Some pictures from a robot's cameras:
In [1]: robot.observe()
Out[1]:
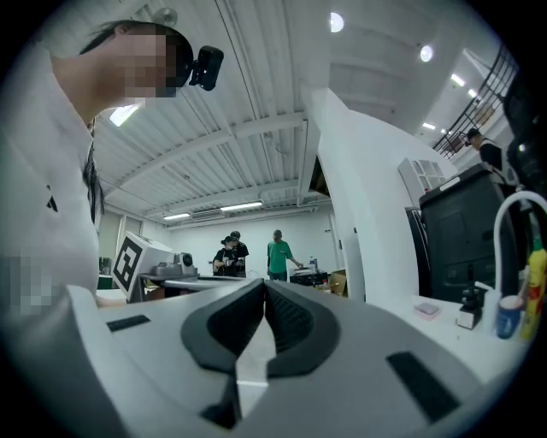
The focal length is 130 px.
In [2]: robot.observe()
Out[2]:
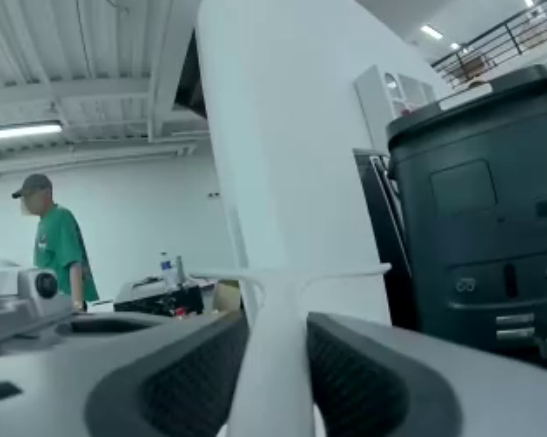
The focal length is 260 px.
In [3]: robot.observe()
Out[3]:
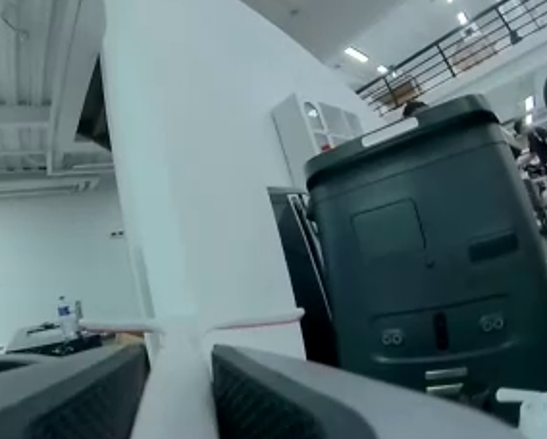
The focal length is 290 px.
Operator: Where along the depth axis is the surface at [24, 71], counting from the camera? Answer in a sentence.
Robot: From where the picture was taken, the surface at [24, 71] is about 5.2 ft away.
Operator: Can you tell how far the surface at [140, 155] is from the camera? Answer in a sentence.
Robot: The estimated depth of the surface at [140, 155] from the camera is 1.9 ft.
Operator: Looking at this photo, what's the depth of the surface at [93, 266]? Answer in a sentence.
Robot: In this image, the depth of the surface at [93, 266] is roughly 10.5 ft.
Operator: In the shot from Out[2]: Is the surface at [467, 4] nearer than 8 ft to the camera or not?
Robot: No
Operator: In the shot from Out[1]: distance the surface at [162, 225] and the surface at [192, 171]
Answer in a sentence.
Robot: As the crow flies, the surface at [162, 225] to the surface at [192, 171] is 10.3 ft.
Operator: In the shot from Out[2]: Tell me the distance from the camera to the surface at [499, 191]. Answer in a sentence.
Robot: The distance from the camera to the surface at [499, 191] is 1.6 ft.
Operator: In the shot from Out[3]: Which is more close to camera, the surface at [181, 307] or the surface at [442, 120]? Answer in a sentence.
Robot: Of the two, the surface at [181, 307] and the surface at [442, 120], the one nearest the camera is the surface at [181, 307].
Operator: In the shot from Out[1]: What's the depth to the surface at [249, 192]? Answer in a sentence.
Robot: The surface at [249, 192] has a depth from the camera of 10.4 ft.
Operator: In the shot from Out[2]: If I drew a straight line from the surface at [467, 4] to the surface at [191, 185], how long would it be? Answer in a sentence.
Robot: Going straight from the surface at [467, 4] to the surface at [191, 185] covers 20.6 ft.
